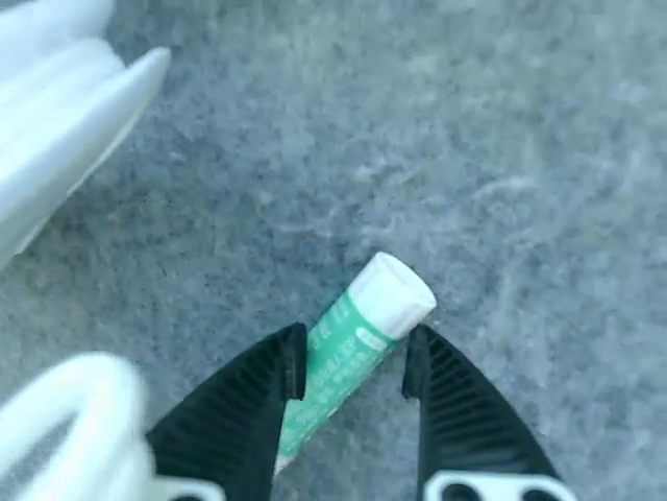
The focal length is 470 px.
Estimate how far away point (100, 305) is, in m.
0.155
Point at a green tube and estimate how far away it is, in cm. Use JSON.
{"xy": [349, 350], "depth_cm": 12.0}
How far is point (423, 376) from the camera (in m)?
0.106
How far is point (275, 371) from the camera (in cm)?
10.8
